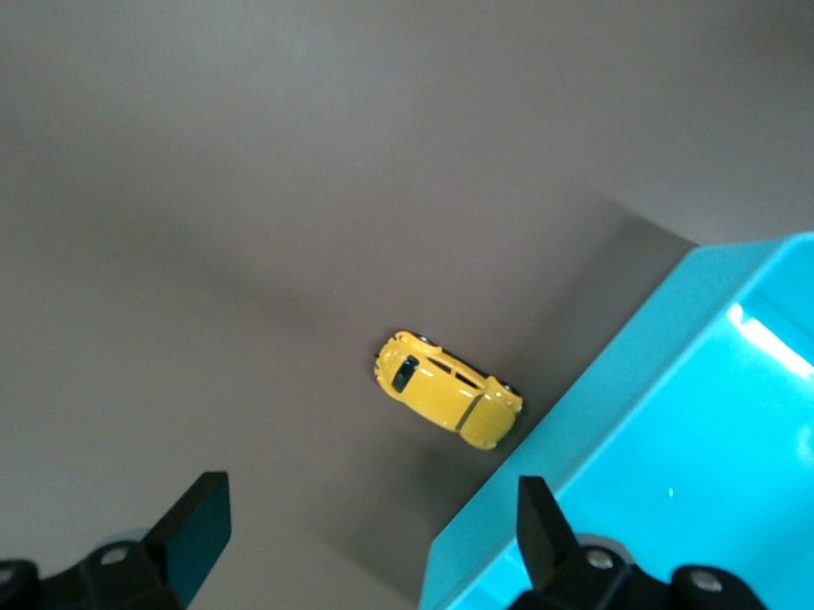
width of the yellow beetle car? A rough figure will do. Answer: 0.04 m
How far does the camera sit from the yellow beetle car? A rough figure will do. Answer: 0.32 m
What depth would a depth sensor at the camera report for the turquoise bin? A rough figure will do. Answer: 0.35 m
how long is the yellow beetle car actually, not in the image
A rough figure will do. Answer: 0.10 m
